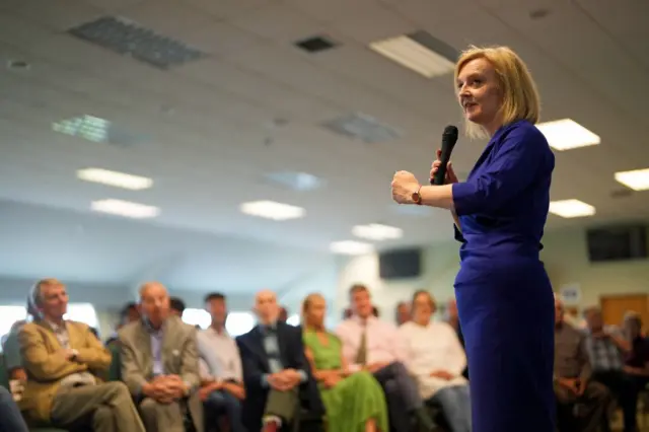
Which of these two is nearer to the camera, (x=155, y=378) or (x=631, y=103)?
(x=155, y=378)

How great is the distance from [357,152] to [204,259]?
6.94 meters

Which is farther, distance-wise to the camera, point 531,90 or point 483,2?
point 483,2

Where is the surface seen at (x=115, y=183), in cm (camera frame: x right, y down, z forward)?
(-269, -42, 964)

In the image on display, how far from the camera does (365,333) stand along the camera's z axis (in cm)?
532

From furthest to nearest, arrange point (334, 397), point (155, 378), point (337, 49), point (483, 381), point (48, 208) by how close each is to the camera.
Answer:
point (48, 208)
point (337, 49)
point (334, 397)
point (155, 378)
point (483, 381)

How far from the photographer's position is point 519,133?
150cm

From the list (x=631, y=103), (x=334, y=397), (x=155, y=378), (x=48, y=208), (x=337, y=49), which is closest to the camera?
(x=155, y=378)

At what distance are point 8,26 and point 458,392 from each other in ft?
12.8

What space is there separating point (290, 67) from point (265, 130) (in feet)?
5.70

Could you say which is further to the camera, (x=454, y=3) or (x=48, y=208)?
(x=48, y=208)

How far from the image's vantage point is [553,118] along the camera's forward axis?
7.20 meters

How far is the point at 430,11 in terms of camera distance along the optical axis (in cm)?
490

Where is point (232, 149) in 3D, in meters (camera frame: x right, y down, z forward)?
(-1.00, -0.73, 8.21)

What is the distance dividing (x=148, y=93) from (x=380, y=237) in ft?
28.4

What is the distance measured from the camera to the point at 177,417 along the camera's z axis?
151 inches

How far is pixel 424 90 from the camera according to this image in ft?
21.0

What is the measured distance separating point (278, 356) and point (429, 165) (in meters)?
5.07

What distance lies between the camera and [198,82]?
243 inches

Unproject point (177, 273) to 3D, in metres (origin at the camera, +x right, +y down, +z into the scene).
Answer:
(-2.87, 1.12, 14.72)

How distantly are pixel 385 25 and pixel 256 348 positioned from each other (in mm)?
2316

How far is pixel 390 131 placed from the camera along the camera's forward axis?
765 cm

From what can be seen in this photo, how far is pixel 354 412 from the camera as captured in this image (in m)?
4.57
